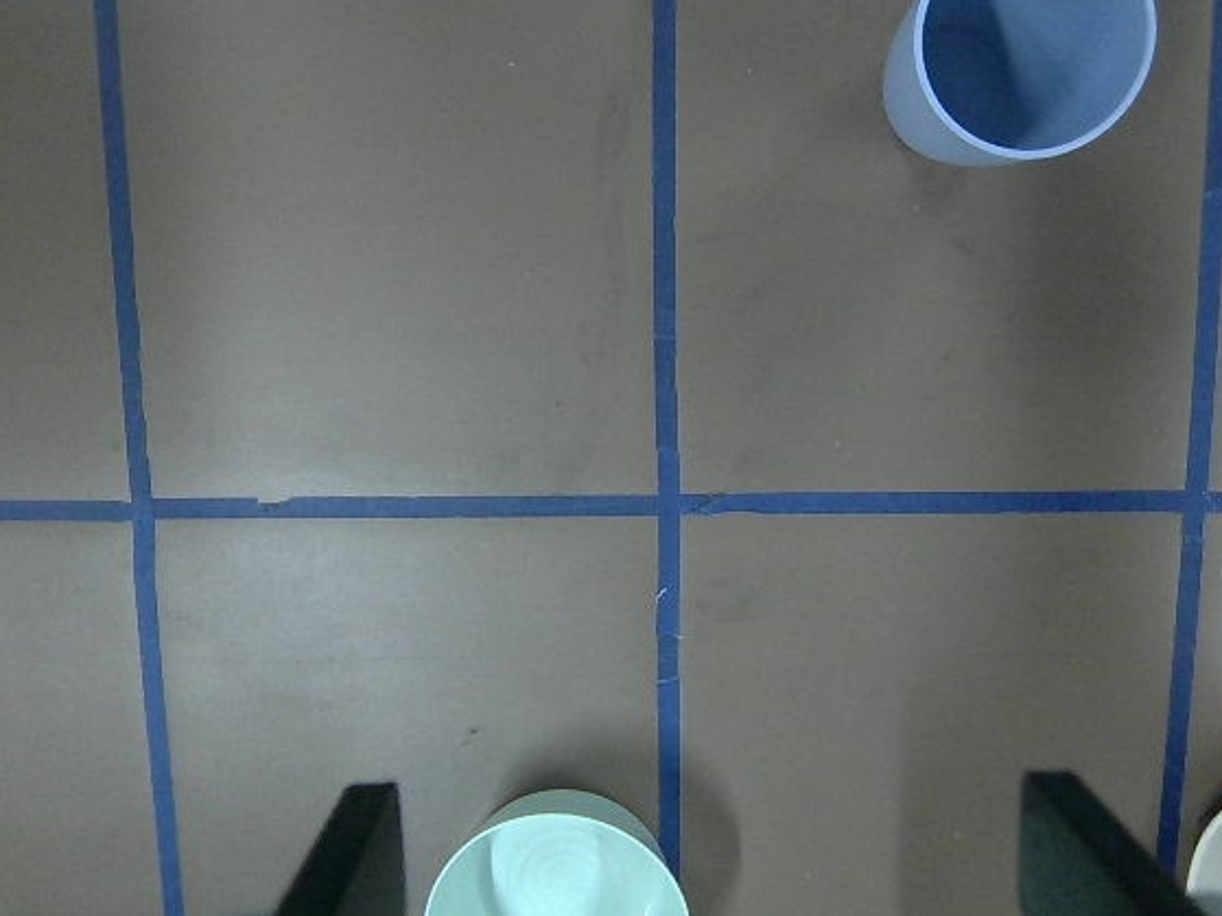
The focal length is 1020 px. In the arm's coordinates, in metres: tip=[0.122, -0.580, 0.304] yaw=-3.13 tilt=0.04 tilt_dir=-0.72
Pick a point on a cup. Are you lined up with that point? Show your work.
Cup: at (1021, 51)
Spot straight below the gripper: (679, 503)
Offset right in the image ~ 0.144 m
Offset up in the image ~ 0.189 m
Image right, in the arm's axes = (cos(yaw), sin(yaw)) = (cos(-3.13), sin(-3.13)) = (-1.000, -0.012)
Image up, in the arm's axes = (-sin(yaw), cos(yaw)) = (0.012, -1.000)
Move = offset right * image right + offset up * image up = 0.144 * (-1.000, -0.012) + 0.189 * (0.012, -1.000) = (-0.142, -0.191) m
New position = tip + move = (0.122, -0.580) + (-0.142, -0.191) = (-0.020, -0.771) m
Distance to move = sqrt((-0.142)**2 + (-0.191)**2) = 0.238 m
Lined up (within 0.02 m)? 0.238 >= 0.02, so no
